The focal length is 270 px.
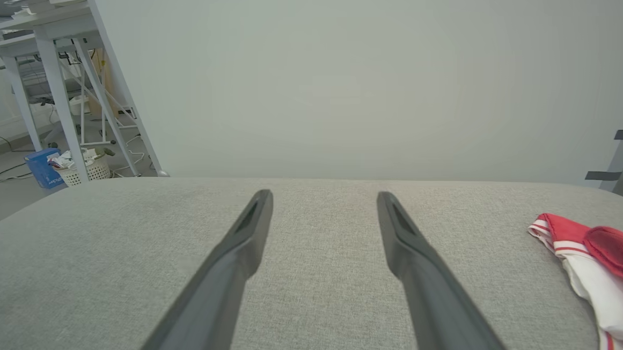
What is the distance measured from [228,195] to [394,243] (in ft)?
1.27

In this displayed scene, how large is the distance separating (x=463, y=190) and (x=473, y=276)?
0.19 metres

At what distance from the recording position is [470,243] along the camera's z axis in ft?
0.95

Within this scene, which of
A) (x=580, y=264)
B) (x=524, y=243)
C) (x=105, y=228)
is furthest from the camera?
(x=105, y=228)

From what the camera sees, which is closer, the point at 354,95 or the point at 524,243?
the point at 524,243

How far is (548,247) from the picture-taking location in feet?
0.89

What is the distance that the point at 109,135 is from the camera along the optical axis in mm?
2303

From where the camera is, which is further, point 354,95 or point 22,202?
point 22,202

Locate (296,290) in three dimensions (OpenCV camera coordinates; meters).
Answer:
(-0.015, 0.112, 0.255)

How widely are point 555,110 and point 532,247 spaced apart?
384mm

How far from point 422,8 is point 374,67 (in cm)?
13.1

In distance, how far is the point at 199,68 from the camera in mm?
658

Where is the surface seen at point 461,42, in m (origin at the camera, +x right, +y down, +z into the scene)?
(0.281, -0.250, 0.485)

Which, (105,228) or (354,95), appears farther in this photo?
(354,95)

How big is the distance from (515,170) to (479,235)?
380mm

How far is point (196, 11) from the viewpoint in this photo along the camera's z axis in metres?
0.59

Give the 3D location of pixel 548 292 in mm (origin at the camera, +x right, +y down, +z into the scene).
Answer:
(211, 106, 225)

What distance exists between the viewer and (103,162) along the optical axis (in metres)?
1.45

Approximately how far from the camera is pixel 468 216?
332 mm

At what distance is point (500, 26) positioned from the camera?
457mm

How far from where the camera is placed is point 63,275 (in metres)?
0.30

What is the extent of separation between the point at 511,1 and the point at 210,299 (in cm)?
62.1

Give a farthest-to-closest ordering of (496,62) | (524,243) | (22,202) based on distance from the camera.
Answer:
(22,202), (496,62), (524,243)
